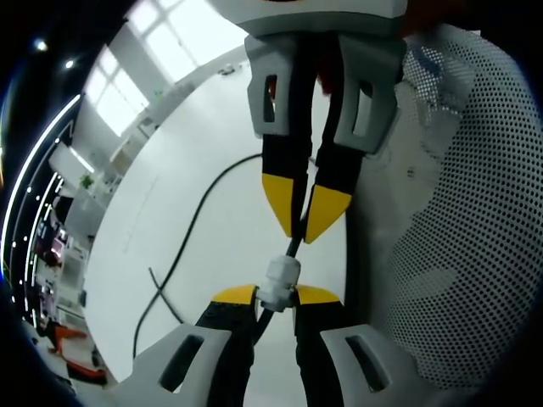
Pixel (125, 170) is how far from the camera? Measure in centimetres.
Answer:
211.6 cm.
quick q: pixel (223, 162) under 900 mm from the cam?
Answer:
Yes.
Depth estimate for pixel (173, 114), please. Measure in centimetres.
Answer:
108.4 cm.
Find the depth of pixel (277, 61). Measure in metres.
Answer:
0.073 m.
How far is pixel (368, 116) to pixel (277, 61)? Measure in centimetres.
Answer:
5.6 cm.
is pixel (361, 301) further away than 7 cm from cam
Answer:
Yes.
